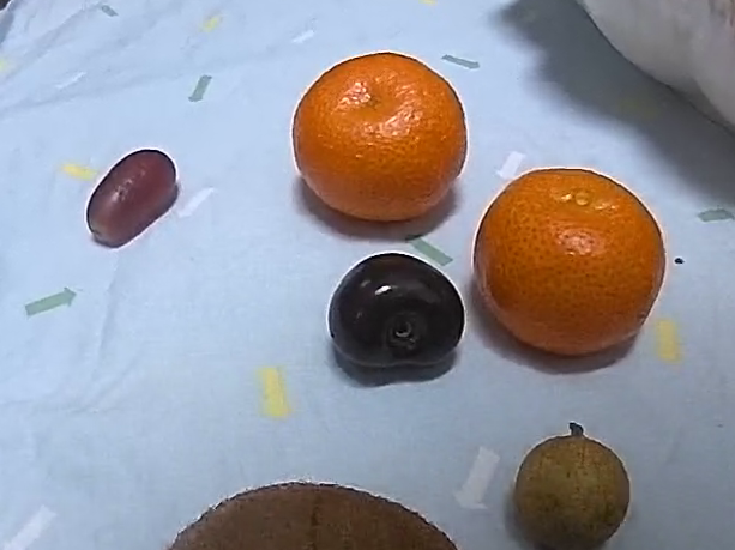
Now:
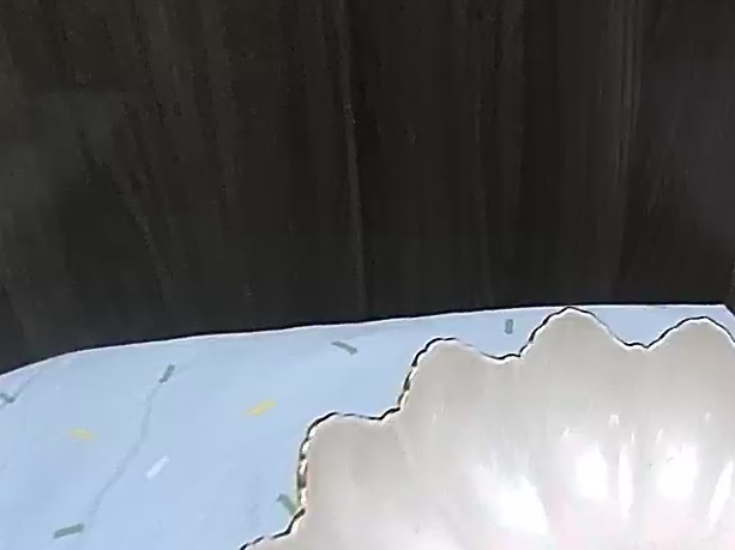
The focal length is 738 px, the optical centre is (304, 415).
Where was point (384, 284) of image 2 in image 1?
out of view
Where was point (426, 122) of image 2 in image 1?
out of view
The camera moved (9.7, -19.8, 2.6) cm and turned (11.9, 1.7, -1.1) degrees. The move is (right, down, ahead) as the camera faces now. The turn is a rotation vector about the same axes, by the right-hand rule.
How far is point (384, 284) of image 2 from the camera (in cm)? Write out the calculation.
In image 1: out of view, so can't triangulate
Depth by eye ≈ 71.5 cm
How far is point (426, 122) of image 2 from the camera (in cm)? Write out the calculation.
In image 1: out of view, so can't triangulate
Depth by eye ≈ 56.0 cm
